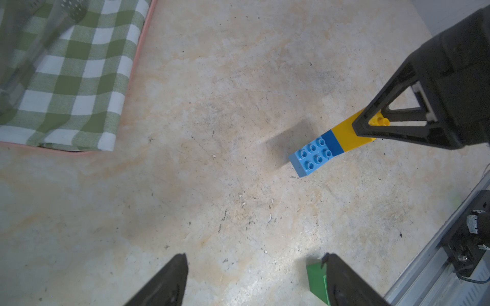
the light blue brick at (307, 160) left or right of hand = right
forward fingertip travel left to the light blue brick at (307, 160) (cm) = 12.7
